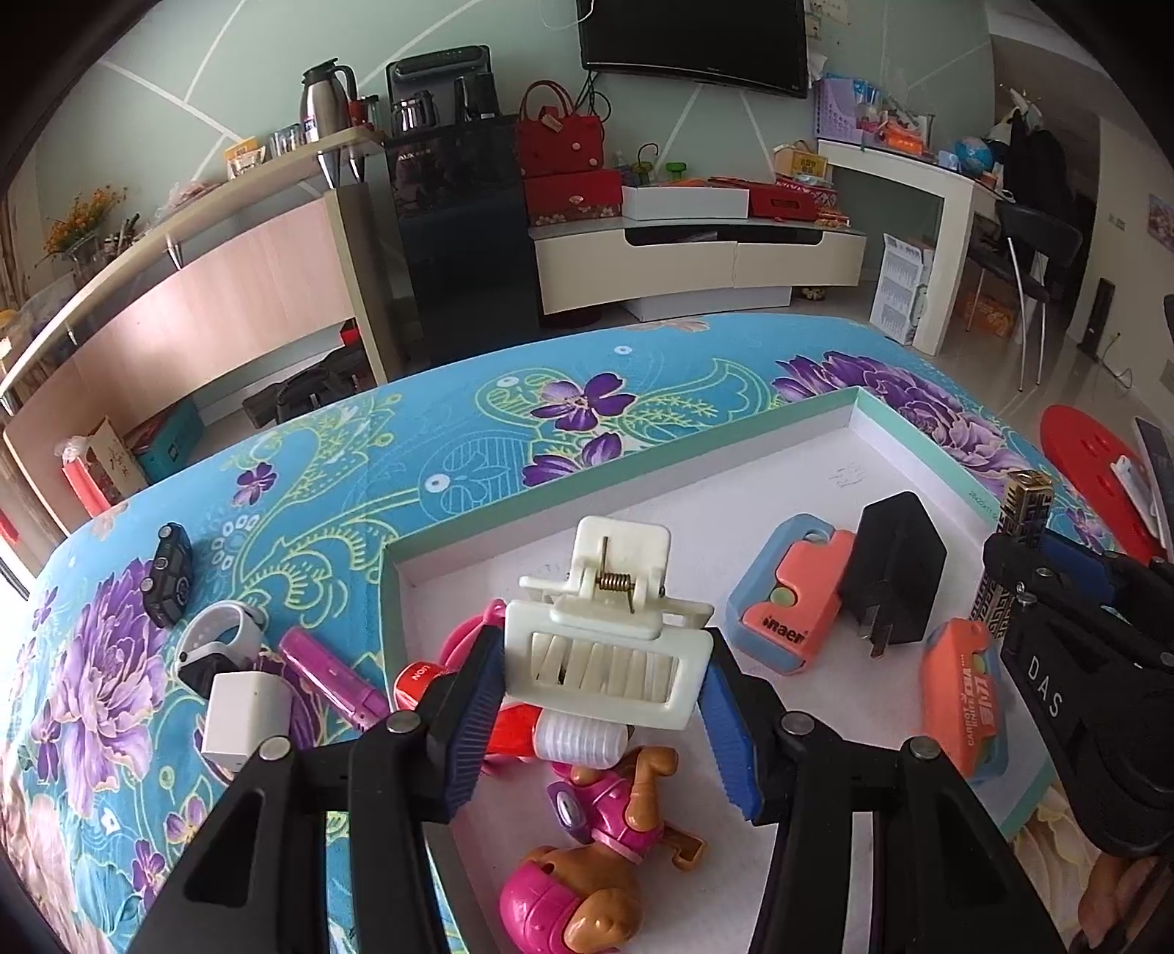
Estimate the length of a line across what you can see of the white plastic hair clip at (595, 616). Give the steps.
True span ≈ 4.8 cm
Endpoints: (511, 601), (712, 637)
Span in the image = √((712 - 511)² + (637 - 601)²) = 204 px
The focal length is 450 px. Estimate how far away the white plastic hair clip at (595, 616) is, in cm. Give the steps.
Depth = focal length × true span / span in the image = 450 × 4.8 / 204 = 10.6 cm
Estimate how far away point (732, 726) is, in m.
0.082
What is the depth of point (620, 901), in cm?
8.6
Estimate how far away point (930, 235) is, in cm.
164.4
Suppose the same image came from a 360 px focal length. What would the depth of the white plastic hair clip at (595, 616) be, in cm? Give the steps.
Depth = focal length × true span / span in the image = 360 × 4.8 / 204 = 8.5 cm
